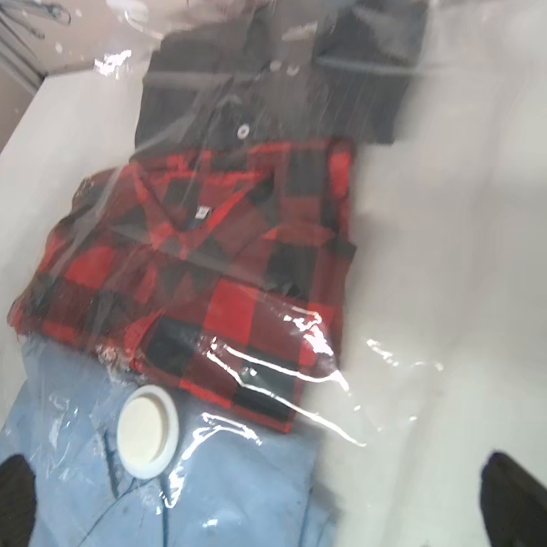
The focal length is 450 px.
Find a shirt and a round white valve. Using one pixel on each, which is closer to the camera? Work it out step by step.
Shirt: at (190, 281), depth ≈ 33.6 cm
Round white valve: at (150, 416), depth ≈ 29.2 cm
Depths: 29.2 < 33.6
Closer: round white valve
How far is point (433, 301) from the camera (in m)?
0.28
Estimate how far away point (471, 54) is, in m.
0.36
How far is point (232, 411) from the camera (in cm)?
28.0
